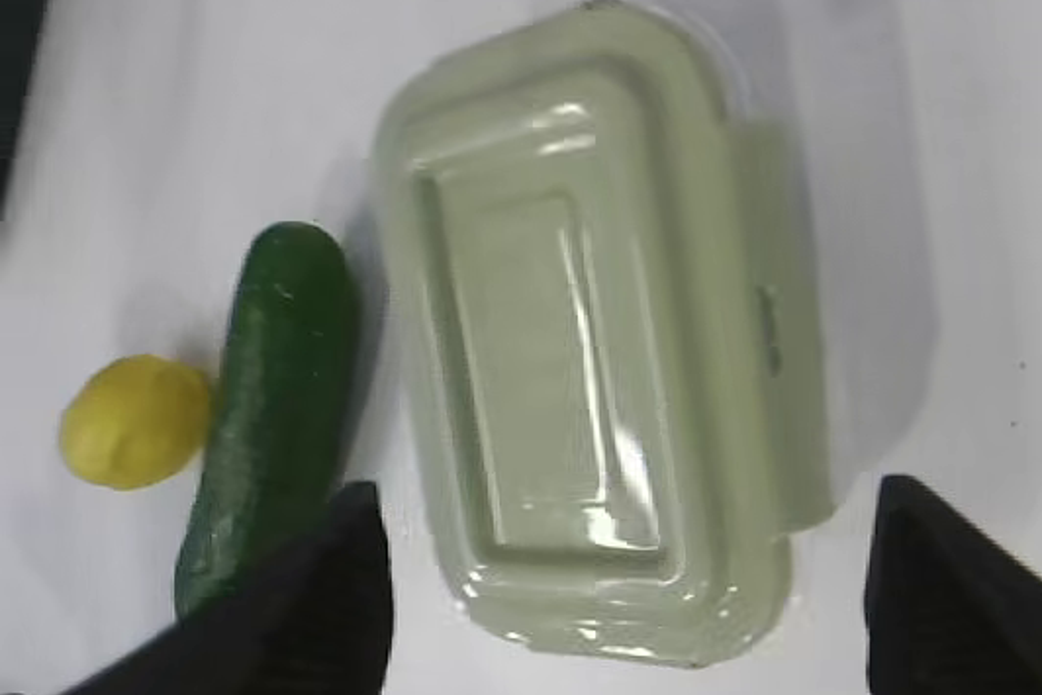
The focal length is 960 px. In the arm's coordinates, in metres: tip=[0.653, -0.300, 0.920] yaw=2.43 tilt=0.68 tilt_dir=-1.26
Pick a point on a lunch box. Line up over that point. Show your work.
Lunch box: pixel (598, 327)
Going straight down, the gripper lands at: (927, 400)
Gap right in the picture ≈ -0.059 m
Gap up in the picture ≈ 0.019 m
Picture right, in the arm's axes = (cos(yaw), sin(yaw)) = (cos(2.43), sin(2.43)) = (-0.757, 0.653)
Picture up, in the arm's axes = (-sin(yaw), cos(yaw)) = (-0.653, -0.757)
Move = gap right × picture right + gap up × picture up = -0.059 × (-0.757, 0.653) + 0.019 × (-0.653, -0.757) = (0.032, -0.053) m
New position = tip + move = (0.653, -0.300) + (0.032, -0.053) = (0.685, -0.353) m
Length of the move = √(0.032² + (-0.053)²) = 0.062 m
Lined up already (within 0.02 m)? 0.062 ≥ 0.02, so no
